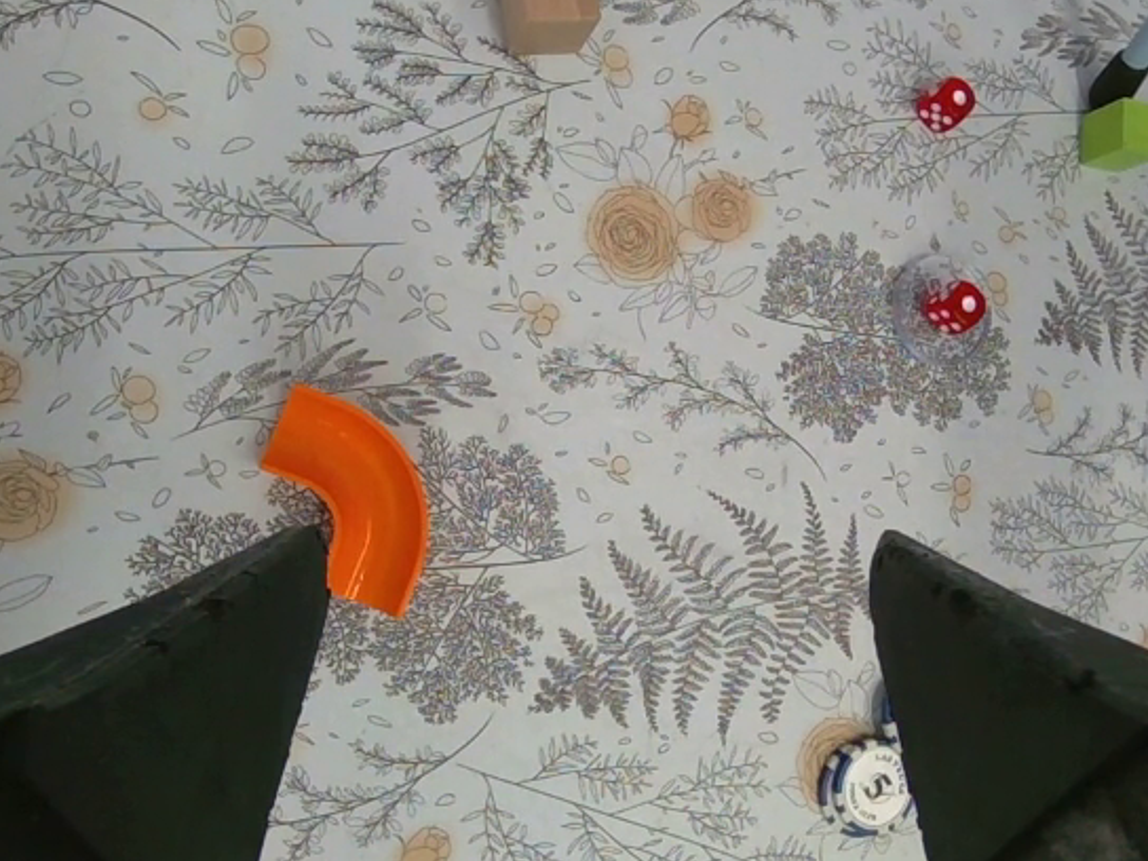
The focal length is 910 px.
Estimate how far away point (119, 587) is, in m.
0.303
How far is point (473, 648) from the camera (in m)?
0.339
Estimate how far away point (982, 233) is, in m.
0.419
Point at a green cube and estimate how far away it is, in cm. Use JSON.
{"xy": [1123, 127], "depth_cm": 41.7}
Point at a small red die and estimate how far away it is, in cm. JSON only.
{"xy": [950, 307], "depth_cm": 38.7}
